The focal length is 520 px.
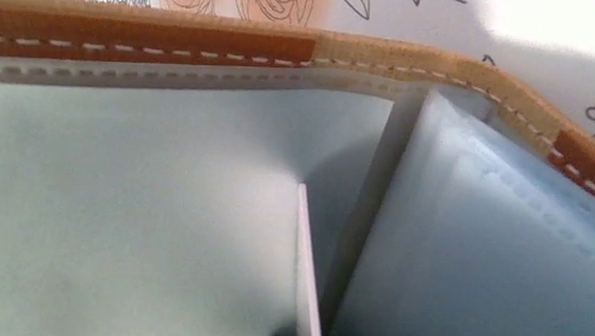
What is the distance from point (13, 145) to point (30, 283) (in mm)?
21

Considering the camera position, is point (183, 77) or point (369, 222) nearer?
point (183, 77)

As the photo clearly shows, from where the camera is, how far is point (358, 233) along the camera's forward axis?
8.4 centimetres

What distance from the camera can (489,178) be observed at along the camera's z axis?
0.063m

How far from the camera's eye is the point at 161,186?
2.70 inches

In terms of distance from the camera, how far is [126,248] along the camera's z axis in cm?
7.2

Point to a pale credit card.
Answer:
(307, 310)

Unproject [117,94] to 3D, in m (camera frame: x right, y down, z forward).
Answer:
(-0.021, -0.008, 0.060)

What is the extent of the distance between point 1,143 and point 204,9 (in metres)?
0.081

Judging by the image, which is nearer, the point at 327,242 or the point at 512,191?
the point at 512,191

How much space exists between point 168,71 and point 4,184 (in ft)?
0.082

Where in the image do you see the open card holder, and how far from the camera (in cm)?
[86, 19], 5.5 cm

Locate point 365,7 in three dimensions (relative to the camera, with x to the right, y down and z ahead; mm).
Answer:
(12, -27, 89)

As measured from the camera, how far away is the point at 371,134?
2.98 inches

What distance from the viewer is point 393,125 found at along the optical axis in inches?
2.99

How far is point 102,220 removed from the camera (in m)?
0.069

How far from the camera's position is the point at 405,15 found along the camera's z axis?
0.082 meters

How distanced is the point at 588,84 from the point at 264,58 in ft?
0.128
